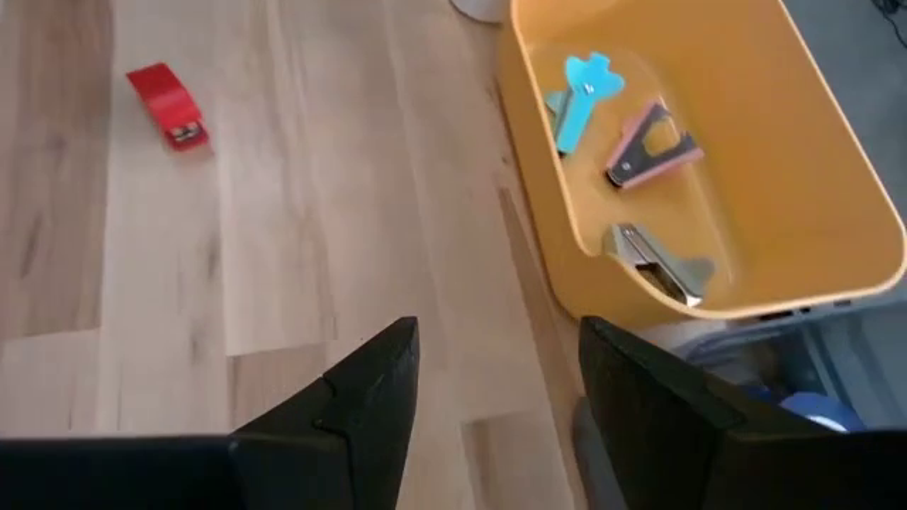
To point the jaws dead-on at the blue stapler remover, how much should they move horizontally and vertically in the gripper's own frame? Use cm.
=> 5.6 right, 5.5 up
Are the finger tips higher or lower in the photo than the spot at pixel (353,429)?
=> Higher.
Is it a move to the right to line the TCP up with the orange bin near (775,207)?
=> Yes.
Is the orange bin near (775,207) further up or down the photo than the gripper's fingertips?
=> Up.
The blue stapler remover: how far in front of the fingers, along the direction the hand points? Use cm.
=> 15.6
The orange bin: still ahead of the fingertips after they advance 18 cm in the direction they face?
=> No.
